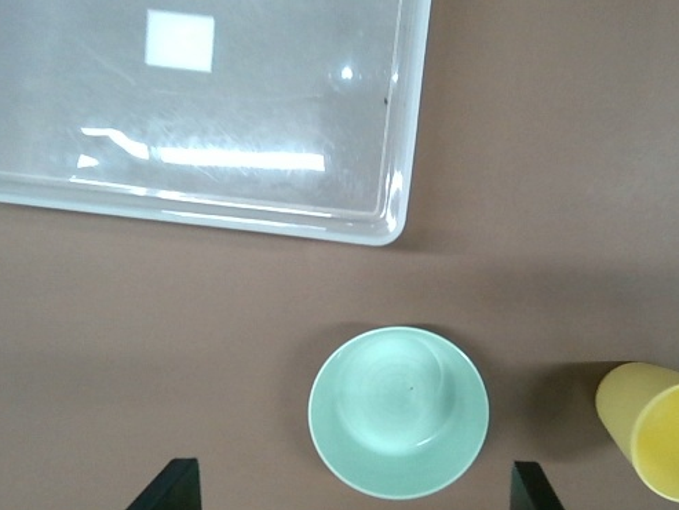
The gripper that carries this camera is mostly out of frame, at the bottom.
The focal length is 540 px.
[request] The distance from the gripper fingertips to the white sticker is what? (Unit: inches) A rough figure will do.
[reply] 13 in
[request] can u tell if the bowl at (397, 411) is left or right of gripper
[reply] right
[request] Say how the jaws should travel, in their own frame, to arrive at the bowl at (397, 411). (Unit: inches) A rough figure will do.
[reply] 1 in to the right, then 2 in down, then 9 in forward
